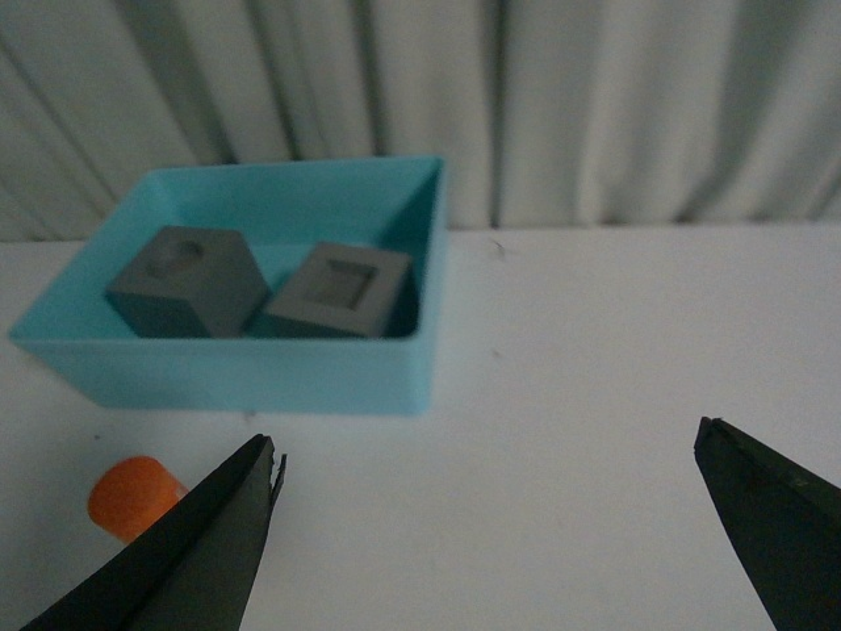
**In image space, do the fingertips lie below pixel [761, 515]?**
no

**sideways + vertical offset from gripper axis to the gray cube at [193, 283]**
left by 19.8 centimetres, down by 11.9 centimetres

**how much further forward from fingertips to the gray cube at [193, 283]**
~31.4 centimetres

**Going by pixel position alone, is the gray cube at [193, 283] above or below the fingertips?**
above

